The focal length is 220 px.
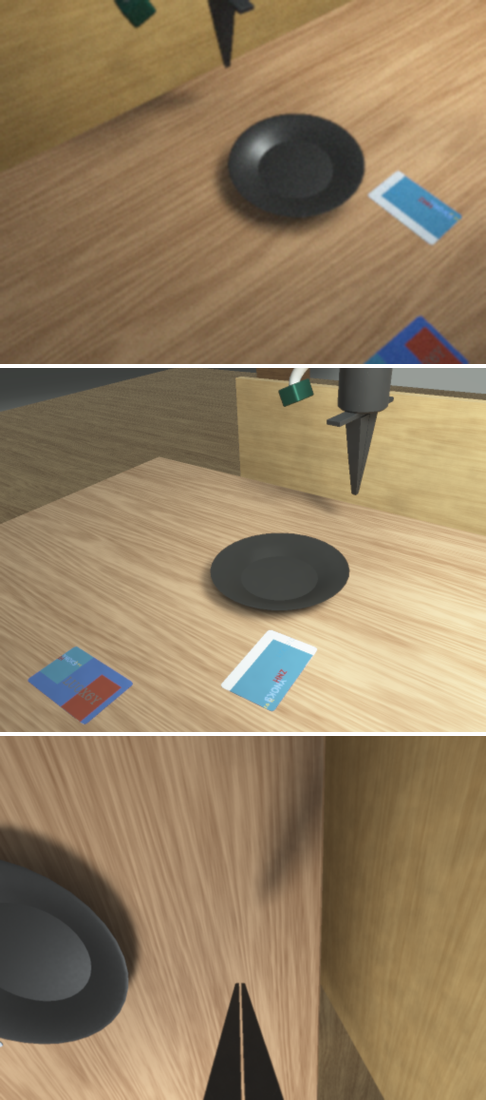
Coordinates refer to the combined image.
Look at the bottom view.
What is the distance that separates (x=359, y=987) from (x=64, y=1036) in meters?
0.754

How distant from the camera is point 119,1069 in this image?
0.770 ft

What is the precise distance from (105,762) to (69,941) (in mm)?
127

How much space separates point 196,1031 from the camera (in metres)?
0.218

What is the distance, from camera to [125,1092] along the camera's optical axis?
0.250 metres

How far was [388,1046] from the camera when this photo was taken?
23.30 inches

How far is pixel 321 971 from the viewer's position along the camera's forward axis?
42.24 inches

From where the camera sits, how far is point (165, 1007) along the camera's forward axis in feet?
0.669

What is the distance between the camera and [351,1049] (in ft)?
4.645

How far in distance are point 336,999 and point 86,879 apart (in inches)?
39.05

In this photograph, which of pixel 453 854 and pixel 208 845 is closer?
pixel 208 845

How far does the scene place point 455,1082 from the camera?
15.67 inches

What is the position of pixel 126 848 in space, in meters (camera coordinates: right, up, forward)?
(-0.078, 0.047, 0.147)

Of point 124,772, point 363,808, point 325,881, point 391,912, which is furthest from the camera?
point 325,881

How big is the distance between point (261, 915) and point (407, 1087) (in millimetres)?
678

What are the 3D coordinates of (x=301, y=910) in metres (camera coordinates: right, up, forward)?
(0.045, 0.006, 0.171)

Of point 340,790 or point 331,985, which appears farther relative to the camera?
point 331,985
